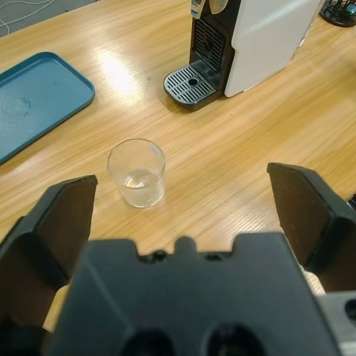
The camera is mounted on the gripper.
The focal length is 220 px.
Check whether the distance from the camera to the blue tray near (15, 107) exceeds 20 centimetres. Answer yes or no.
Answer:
yes
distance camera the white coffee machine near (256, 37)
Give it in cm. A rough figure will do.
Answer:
The white coffee machine near (256, 37) sits about 35 centimetres away.
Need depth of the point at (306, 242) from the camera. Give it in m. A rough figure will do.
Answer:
Its depth is about 0.08 metres.
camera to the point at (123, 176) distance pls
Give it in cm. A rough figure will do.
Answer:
About 34 centimetres from the camera.
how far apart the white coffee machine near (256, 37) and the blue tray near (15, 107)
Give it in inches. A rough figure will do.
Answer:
~17 inches
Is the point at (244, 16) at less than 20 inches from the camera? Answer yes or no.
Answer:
yes
